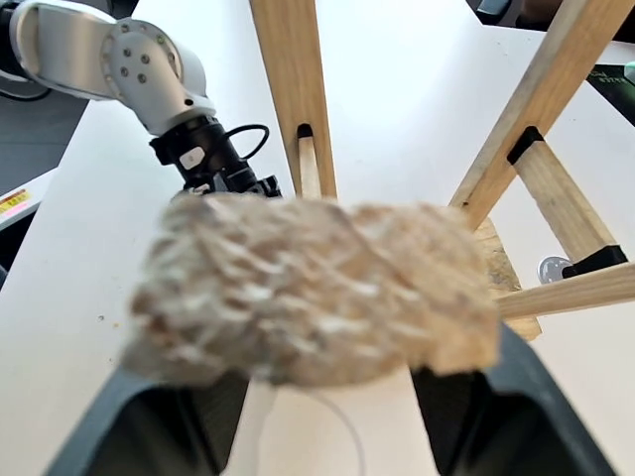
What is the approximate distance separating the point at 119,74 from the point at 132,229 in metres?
0.142

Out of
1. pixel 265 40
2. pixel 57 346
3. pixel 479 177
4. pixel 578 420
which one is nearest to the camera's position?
pixel 578 420

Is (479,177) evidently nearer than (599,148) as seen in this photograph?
Yes

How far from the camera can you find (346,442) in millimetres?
214

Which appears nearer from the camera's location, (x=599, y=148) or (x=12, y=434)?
(x=12, y=434)

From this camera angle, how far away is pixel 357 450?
21.1cm

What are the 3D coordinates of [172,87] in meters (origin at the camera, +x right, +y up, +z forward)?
(-0.107, 0.119, 0.216)

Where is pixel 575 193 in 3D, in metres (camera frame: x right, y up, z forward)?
(0.122, 0.028, 0.144)

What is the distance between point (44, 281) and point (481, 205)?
36.7cm

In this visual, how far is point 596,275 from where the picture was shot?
0.439 ft

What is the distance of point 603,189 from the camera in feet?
1.108

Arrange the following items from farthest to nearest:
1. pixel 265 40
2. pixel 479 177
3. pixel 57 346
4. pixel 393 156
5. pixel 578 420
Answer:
pixel 393 156 > pixel 57 346 > pixel 479 177 > pixel 265 40 > pixel 578 420

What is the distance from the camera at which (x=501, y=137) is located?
171 mm

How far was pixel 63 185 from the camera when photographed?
1.061 feet

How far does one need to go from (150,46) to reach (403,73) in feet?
1.175

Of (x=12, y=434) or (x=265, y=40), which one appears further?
(x=12, y=434)

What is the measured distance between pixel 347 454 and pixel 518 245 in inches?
9.61

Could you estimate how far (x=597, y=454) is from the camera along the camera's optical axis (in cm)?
4.4

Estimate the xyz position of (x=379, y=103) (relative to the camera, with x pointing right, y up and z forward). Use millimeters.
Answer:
(79, 202, 407)

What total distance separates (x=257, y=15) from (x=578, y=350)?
32.0 centimetres

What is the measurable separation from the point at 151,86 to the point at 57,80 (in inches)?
2.82

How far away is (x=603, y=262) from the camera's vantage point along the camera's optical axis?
133 millimetres

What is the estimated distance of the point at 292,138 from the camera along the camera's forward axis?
16.2 centimetres
